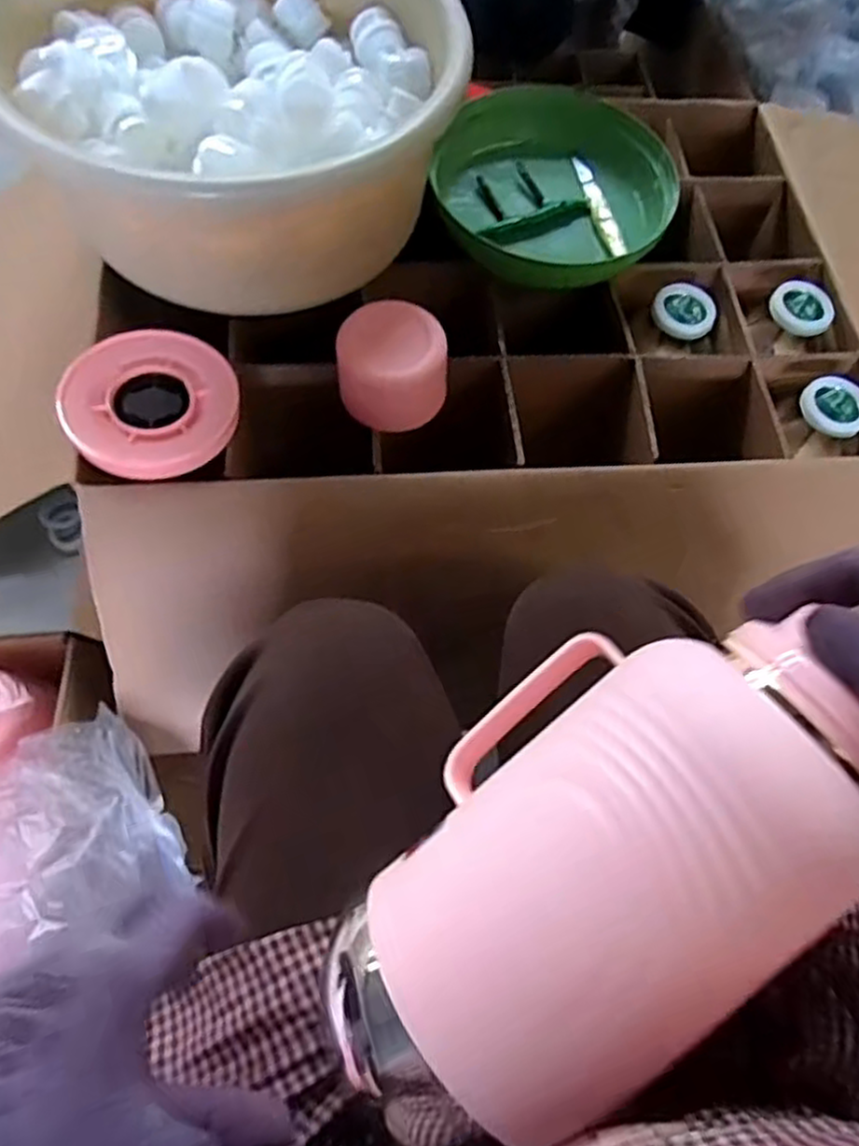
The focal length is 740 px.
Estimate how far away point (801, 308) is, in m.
0.68
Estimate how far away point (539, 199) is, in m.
0.66
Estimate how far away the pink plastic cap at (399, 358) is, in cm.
58.0
